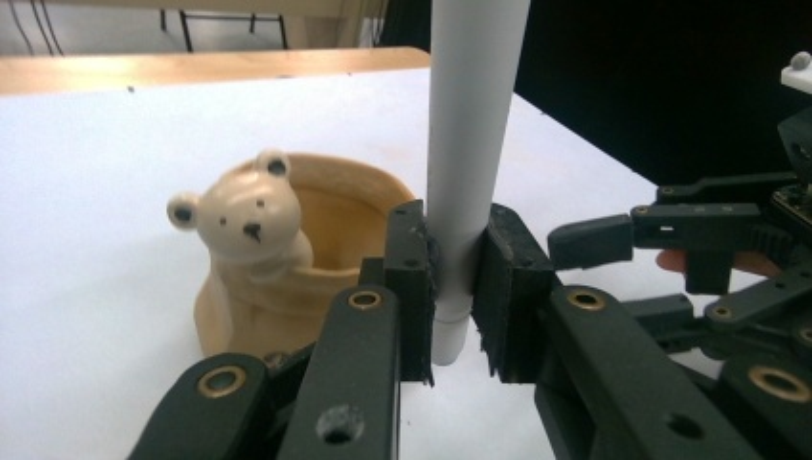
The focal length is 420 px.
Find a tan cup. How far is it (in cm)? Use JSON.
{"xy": [290, 278], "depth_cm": 12.8}
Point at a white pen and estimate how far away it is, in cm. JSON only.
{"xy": [473, 144], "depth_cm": 7.9}
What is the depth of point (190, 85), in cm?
33.5
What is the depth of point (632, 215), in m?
0.197
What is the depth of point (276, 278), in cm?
12.6
